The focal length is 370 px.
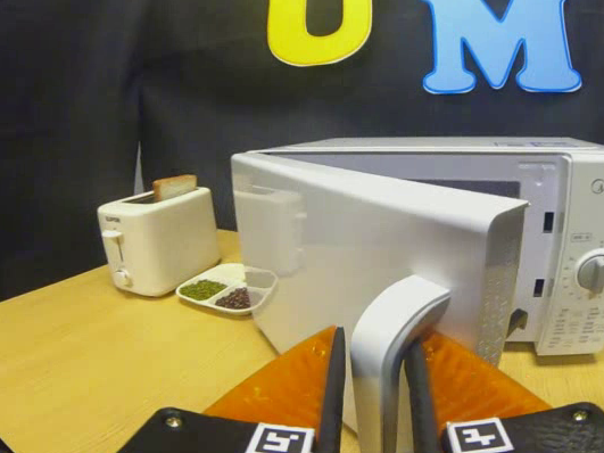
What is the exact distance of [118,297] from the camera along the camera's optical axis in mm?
567

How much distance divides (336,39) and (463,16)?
0.296 m

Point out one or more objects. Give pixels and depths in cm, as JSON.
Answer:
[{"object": "light wooden table", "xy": [89, 362], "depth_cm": 37.0}, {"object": "white microwave door", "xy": [373, 260], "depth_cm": 16.4}, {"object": "white toaster", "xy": [157, 240], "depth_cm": 55.6}]

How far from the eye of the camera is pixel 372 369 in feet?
0.417

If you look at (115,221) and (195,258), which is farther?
(195,258)

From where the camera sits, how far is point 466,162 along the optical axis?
0.982 feet

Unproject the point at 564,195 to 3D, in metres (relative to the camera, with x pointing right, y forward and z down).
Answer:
(0.212, 0.248, -0.024)

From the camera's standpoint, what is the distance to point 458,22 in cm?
61.1

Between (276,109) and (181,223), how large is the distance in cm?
42.4

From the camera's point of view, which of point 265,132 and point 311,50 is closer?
point 311,50

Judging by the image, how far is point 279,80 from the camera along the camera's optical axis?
2.738 ft

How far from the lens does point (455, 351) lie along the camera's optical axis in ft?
0.383

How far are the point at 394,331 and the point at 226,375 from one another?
0.994 ft

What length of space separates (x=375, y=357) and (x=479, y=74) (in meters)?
0.721

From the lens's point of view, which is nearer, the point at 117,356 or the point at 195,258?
the point at 117,356

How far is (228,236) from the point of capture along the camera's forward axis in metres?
0.921

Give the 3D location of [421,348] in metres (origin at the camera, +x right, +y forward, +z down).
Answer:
(0.040, 0.120, 0.050)

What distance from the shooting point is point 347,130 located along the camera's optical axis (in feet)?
2.604
